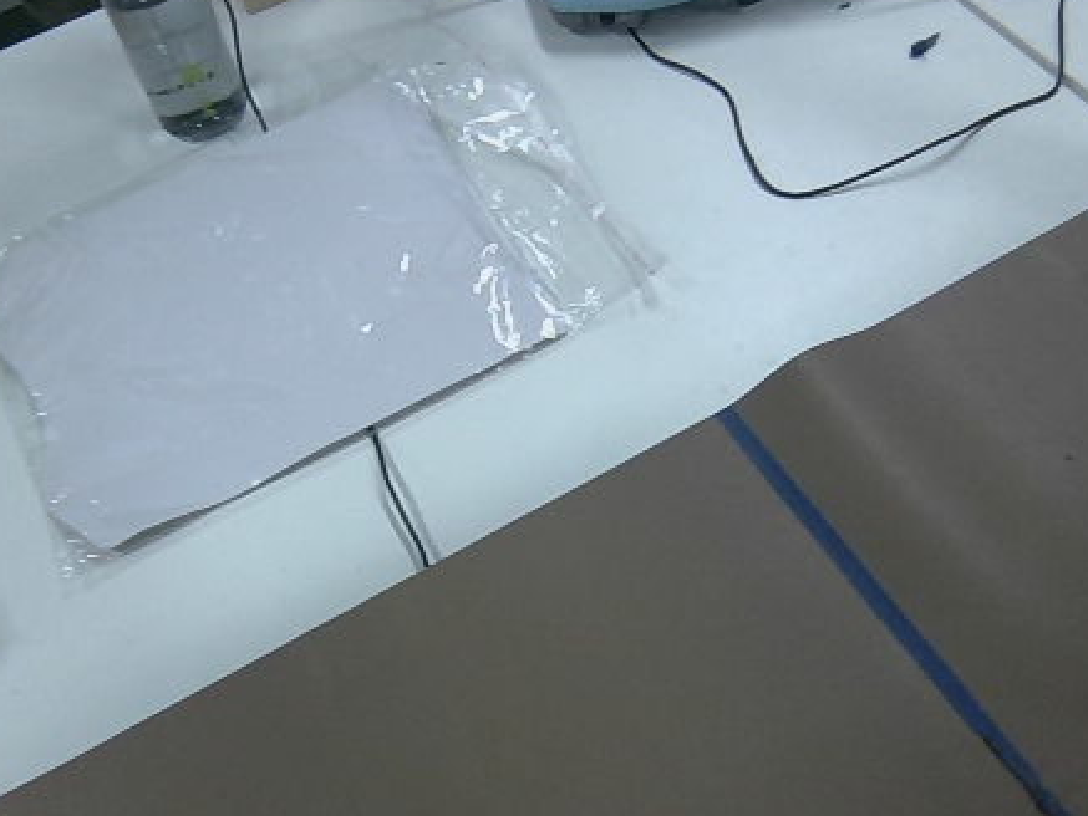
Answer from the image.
1. Report the longest visible dimension of the plastic sheet near (202, 327). Roughly is fine. Write numbers in words.
forty-one centimetres
2. The plastic sheet near (202, 327) — depth? Roughly is fine. Write numbers in words.
seventy-seven centimetres
